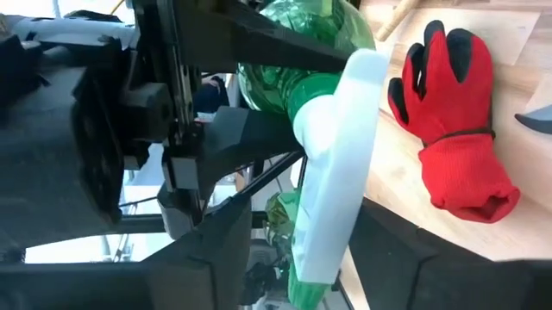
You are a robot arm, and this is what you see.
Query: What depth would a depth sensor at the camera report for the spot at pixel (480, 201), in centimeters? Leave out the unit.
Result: 22.1
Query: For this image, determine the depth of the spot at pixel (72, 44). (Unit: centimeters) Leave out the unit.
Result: 9.9
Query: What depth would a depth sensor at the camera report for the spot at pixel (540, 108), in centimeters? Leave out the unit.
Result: 21.9
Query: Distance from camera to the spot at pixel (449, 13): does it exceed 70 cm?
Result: no
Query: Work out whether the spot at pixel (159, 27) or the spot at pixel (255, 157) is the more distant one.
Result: spot at pixel (255, 157)
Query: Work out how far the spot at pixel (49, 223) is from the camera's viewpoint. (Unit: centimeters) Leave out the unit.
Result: 8.5
